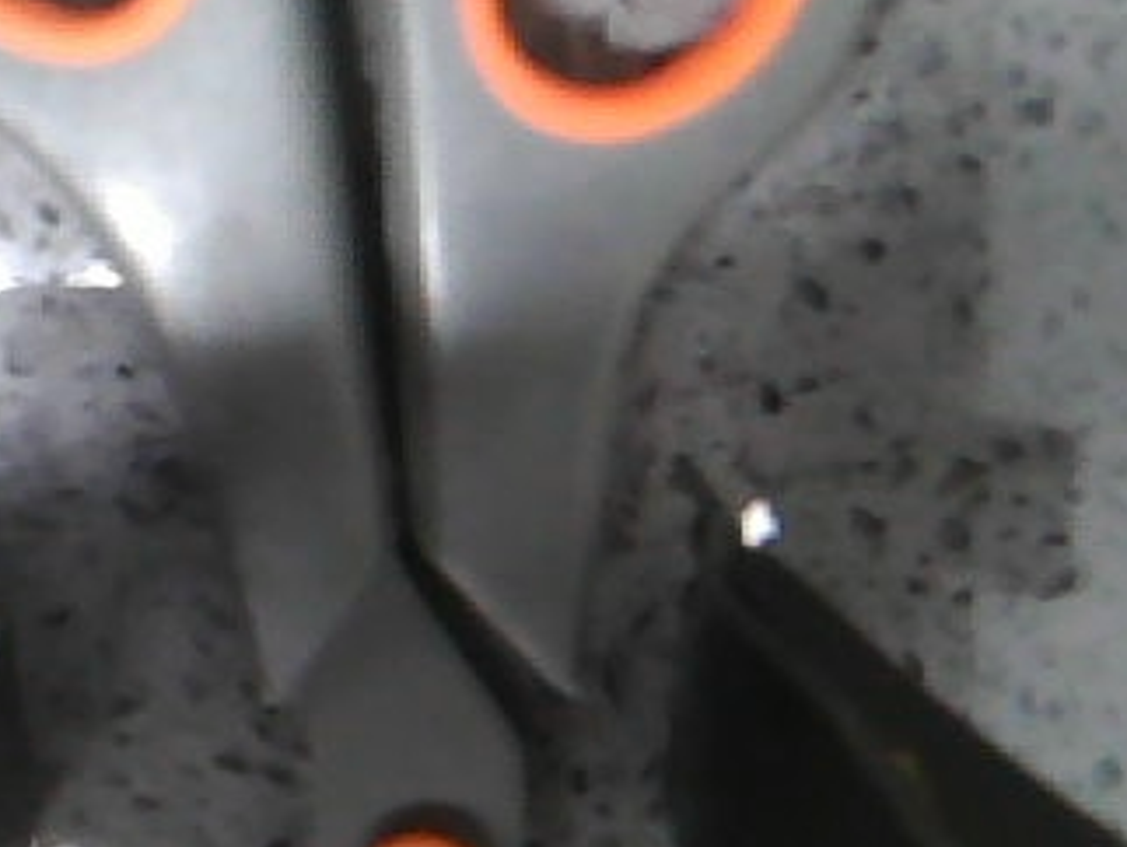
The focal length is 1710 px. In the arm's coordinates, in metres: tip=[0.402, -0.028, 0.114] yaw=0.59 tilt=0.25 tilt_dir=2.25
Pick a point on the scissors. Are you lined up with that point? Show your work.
Scissors: pixel (400, 320)
Going straight down, the gripper lands at: (387, 695)
Offset right in the image ≈ 0.001 m
Offset up in the image ≈ 0.026 m
Image right, in the arm's axes = (cos(yaw), sin(yaw)) = (cos(0.59), sin(0.59)) = (0.831, 0.556)
Image up, in the arm's axes = (-sin(yaw), cos(yaw)) = (-0.556, 0.831)
Move = offset right · image right + offset up · image up = 0.001 · (0.831, 0.556) + 0.026 · (-0.556, 0.831) = (-0.014, 0.022) m
New position = tip + move = (0.402, -0.028) + (-0.014, 0.022) = (0.388, -0.006) m
Distance to move = √((-0.014)² + 0.022²) = 0.026 m
Lined up (within 0.02 m)? 0.026 ≥ 0.02, so no
